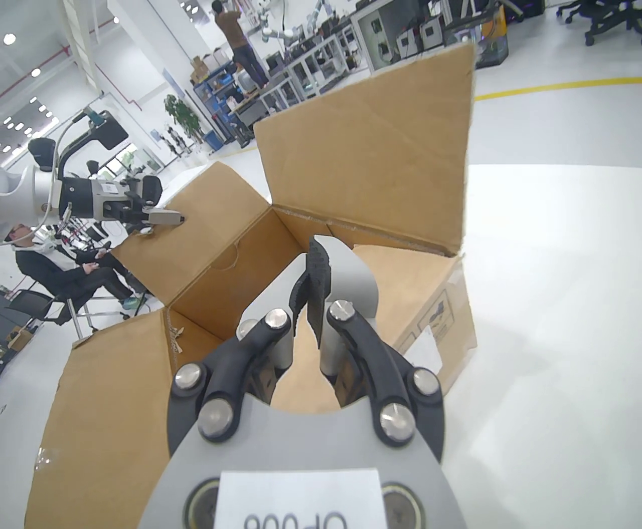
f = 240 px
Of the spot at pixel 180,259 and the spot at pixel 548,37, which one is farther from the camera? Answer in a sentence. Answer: The more distant is the spot at pixel 548,37.
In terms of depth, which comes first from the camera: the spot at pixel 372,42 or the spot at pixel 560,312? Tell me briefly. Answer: The spot at pixel 560,312, by the look of it.
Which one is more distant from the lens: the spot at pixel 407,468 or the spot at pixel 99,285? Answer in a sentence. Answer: I think the spot at pixel 99,285.
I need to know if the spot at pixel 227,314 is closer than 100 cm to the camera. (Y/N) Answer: Y.
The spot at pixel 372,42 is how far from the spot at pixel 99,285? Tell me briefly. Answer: Somewhere around 415.0 cm.
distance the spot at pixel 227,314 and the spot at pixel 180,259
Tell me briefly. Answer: Roughly 11.9 cm in a straight line.
